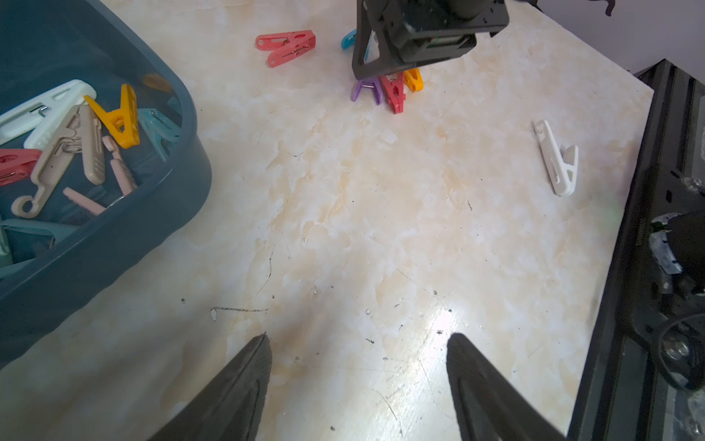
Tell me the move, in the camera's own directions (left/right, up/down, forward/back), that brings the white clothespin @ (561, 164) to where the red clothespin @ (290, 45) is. 10.5 inches left / 4.1 inches up / 0.4 inches back
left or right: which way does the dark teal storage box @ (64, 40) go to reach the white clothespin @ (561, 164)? right
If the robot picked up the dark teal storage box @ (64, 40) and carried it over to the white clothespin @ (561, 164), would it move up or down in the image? down
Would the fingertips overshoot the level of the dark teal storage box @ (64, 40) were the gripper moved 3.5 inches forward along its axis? nope
